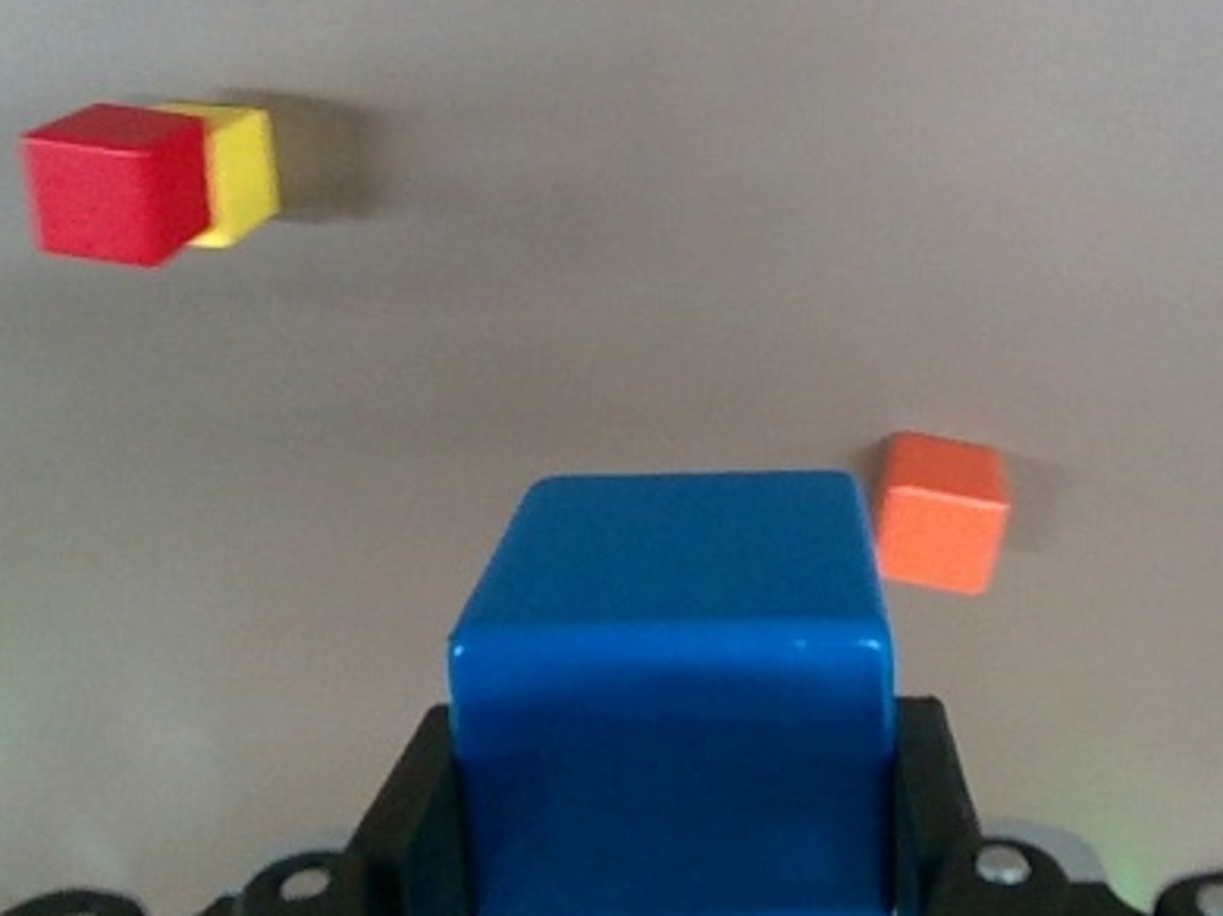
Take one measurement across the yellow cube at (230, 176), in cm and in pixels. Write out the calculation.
True size ≈ 5.8 cm
Edges: (212, 104), (245, 234)
Size in the image = sqrt((245 - 212)^2 + (234 - 104)^2) = 134 px
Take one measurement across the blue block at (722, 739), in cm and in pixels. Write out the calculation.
True size ≈ 4.8 cm
Edges: (457, 746), (893, 736)
Size in the image = sqrt((893 - 457)^2 + (746 - 736)^2) = 436 px
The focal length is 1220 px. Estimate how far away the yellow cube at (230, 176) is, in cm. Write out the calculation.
Depth = focal length * true size / size in the image = 1220 * 5.8 / 134 = 52.8 cm
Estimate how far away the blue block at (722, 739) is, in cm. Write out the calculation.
Depth = focal length * true size / size in the image = 1220 * 4.8 / 436 = 13.4 cm
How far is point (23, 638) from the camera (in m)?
0.693
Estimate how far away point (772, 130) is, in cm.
52.4
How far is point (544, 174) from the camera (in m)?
0.543
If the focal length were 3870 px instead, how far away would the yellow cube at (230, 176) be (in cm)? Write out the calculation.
Depth = focal length * true size / size in the image = 3870 * 5.8 / 134 = 167.5 cm
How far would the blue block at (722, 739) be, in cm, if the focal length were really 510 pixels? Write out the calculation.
Depth = focal length * true size / size in the image = 510 * 4.8 / 436 = 5.6 cm
